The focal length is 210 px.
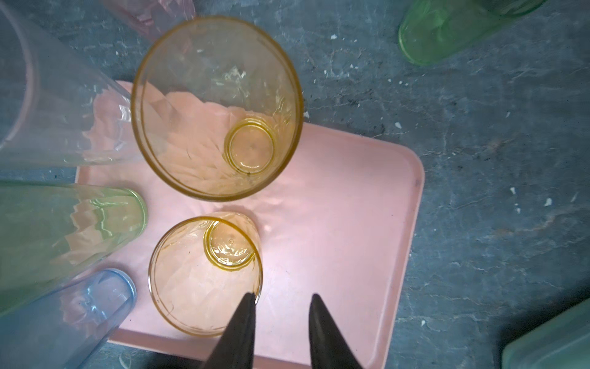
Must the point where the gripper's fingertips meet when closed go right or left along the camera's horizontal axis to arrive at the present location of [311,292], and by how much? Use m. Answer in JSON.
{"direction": "right", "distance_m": 0.036}

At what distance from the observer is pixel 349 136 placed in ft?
0.764

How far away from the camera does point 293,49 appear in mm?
240

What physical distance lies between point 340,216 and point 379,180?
62 mm

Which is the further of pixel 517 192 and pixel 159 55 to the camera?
pixel 517 192

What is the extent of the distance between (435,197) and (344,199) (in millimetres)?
112

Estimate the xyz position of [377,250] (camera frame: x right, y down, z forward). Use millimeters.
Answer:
(114, 73, 247)

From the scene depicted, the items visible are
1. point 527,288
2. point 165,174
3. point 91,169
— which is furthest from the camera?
point 527,288

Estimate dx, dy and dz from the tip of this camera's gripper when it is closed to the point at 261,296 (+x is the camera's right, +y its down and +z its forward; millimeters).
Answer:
(-23, 74, 151)

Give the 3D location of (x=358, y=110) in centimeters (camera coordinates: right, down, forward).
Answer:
(9.0, -8.2, 24.4)

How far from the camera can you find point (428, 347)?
256mm

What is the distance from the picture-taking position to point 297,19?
9.39 inches

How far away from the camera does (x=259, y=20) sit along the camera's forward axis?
0.779ft

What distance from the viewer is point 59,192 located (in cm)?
15.2

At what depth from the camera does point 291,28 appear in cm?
23.9

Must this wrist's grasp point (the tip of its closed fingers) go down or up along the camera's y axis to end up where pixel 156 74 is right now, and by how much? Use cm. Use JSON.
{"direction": "up", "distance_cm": 10.2}

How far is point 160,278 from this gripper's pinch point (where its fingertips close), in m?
0.113

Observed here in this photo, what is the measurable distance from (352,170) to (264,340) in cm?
21.7

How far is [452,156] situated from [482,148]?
37 mm

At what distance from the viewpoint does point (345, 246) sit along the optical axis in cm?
24.6

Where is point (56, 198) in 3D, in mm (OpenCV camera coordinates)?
(-158, 9, 145)

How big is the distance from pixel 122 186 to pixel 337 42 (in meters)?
0.294

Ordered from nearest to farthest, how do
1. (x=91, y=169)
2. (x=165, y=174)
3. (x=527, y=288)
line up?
(x=165, y=174), (x=91, y=169), (x=527, y=288)

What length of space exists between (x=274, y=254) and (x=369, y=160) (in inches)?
6.00

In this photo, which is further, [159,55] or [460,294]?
[460,294]

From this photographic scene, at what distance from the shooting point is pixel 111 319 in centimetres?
20.4

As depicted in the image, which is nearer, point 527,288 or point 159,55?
point 159,55
